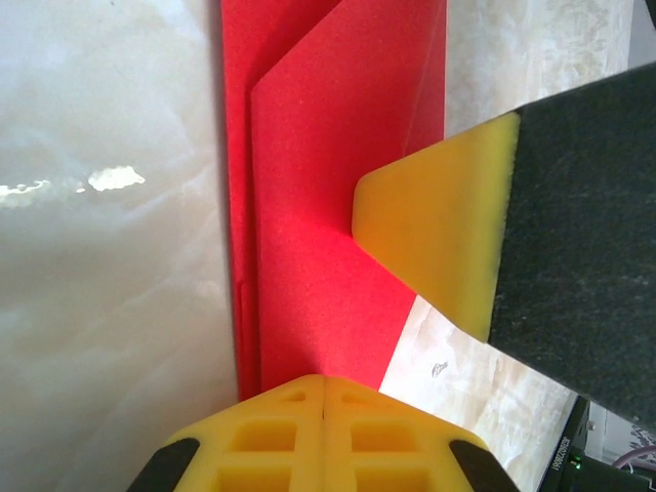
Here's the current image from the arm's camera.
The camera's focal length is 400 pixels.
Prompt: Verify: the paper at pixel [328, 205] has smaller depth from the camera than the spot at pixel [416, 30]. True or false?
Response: true

